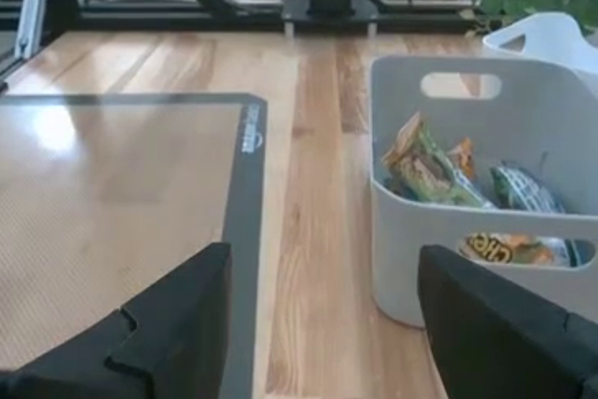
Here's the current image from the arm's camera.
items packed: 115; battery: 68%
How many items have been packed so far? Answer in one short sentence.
So far, 115 items have been packed.
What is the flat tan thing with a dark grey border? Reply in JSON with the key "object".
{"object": "baking mat"}
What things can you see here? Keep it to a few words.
Mat, wooden table, plastic bins, snack bags, gripper fingers
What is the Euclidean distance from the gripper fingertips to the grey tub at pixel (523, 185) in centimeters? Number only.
27.8
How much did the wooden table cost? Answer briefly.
Can't tell from the photo
